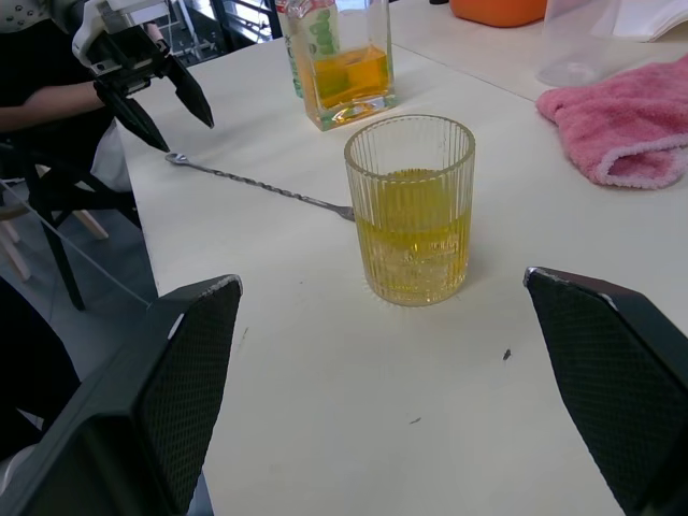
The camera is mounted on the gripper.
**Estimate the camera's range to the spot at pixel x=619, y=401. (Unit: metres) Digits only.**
0.071

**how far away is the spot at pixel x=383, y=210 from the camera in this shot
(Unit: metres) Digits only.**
0.220

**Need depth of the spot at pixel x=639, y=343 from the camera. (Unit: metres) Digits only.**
0.065

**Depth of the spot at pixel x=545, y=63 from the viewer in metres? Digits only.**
0.447

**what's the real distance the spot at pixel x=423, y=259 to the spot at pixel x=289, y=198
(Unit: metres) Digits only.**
0.164

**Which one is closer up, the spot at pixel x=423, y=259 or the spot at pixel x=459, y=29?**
spot at pixel x=423, y=259

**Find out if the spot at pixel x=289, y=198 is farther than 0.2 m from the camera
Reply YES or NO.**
YES

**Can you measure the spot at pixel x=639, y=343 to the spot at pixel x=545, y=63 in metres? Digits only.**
0.470

